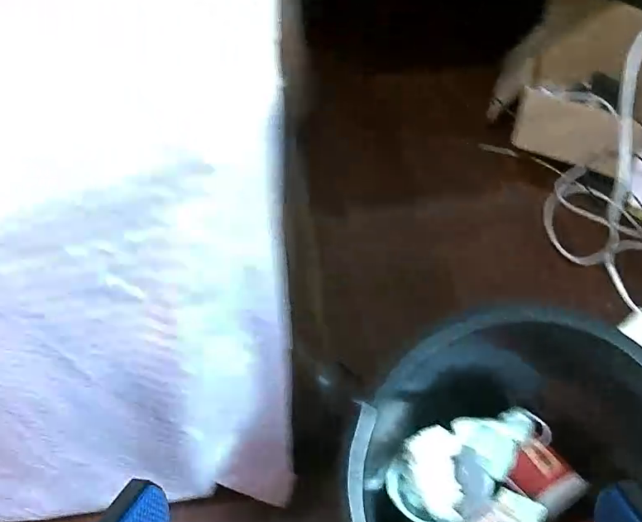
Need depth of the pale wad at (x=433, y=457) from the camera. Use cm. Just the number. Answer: 37.4
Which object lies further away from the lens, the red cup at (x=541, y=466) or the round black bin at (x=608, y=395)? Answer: red cup
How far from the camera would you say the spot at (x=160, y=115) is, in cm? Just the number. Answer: 17.3
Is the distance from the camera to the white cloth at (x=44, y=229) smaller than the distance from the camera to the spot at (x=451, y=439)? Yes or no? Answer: yes
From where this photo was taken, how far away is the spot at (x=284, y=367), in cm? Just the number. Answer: 31.4
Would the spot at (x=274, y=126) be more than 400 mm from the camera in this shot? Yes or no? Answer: no
